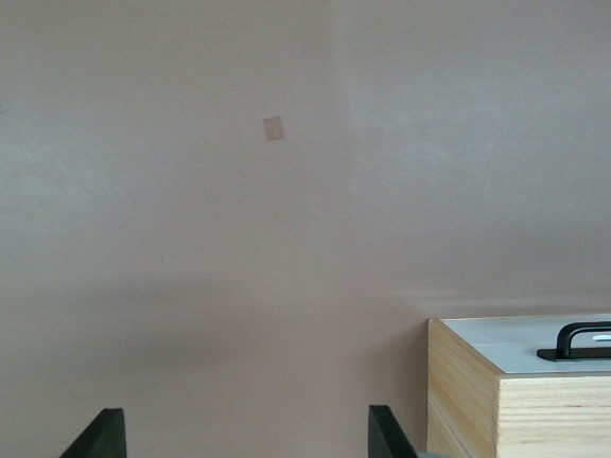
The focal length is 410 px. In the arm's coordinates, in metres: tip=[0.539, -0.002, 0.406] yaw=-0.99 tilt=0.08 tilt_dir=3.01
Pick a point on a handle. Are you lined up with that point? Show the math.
Handle: pixel (564, 352)
Going straight down, the gripper lands at: (283, 259)
Gap right in the picture ≈ 0.291 m
Gap up in the picture ≈ -0.075 m
Picture right, in the arm's axes = (cos(yaw), sin(yaw)) = (cos(-0.99), sin(-0.99)) = (0.549, -0.836)
Picture up, in the arm's axes = (-sin(yaw), cos(yaw)) = (0.836, 0.549)
Move = gap right × picture right + gap up × picture up = 0.291 × (0.549, -0.836) + (-0.075) × (0.836, 0.549) = (0.097, -0.284) m
Target = tip + move = (0.539, -0.002) + (0.097, -0.284) = (0.636, -0.286) m
Distance to move = √(0.097² + (-0.284)²) = 0.300 m
Lined up (within 0.02 m)? 0.300 ≥ 0.02, so no
